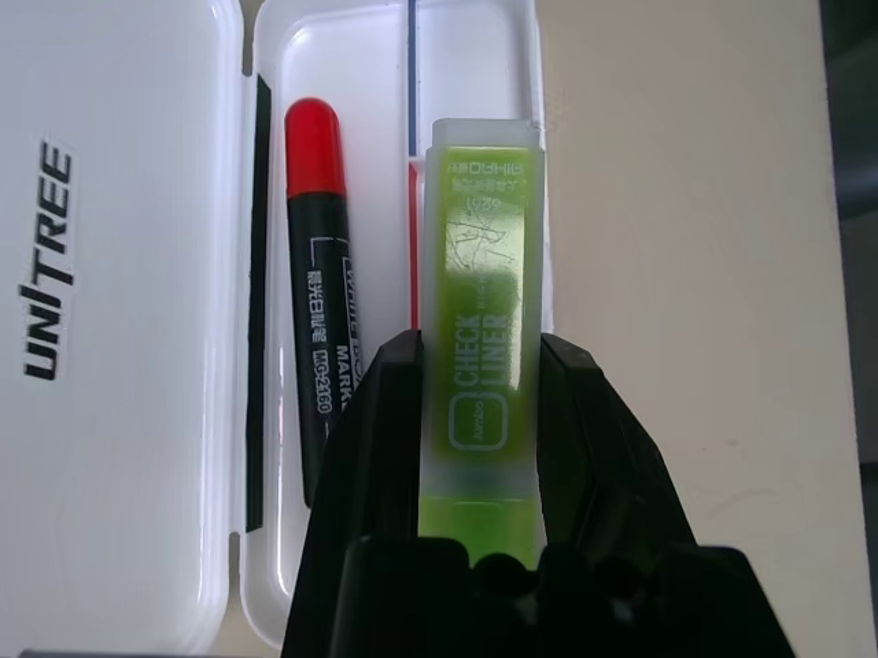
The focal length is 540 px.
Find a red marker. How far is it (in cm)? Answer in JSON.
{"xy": [321, 270], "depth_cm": 15.1}
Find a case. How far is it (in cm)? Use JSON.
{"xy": [151, 425], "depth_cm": 13.8}
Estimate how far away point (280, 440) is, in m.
0.16
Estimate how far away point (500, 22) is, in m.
0.16
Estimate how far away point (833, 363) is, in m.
0.14
